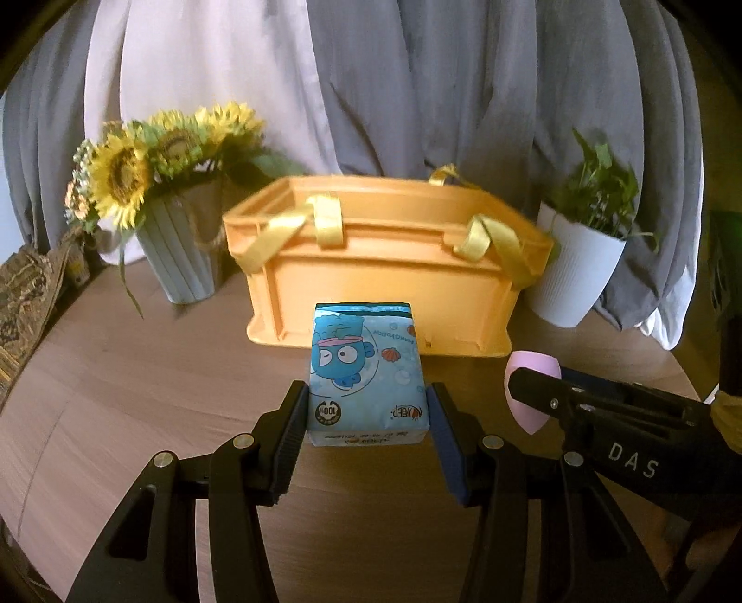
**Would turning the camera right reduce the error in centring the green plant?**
yes

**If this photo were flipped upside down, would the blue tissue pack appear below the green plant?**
no

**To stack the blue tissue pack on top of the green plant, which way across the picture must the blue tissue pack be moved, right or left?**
right

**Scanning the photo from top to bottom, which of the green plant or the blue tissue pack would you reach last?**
the blue tissue pack

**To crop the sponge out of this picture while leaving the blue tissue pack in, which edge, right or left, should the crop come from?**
right

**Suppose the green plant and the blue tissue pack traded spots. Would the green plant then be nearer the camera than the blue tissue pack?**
yes

